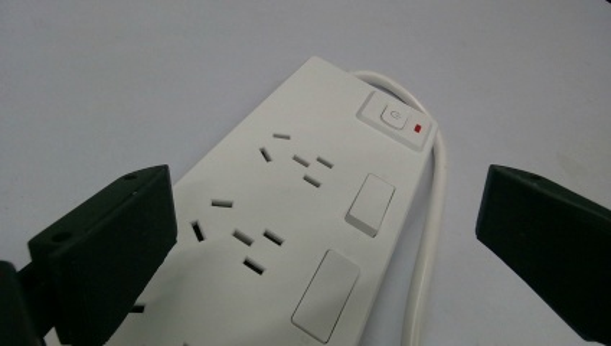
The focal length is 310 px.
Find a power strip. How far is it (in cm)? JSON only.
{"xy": [293, 198], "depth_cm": 12.8}
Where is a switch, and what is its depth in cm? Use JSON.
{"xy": [365, 214], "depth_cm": 13.2}
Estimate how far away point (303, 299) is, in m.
0.107
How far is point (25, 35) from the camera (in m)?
0.177
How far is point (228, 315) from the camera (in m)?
0.099
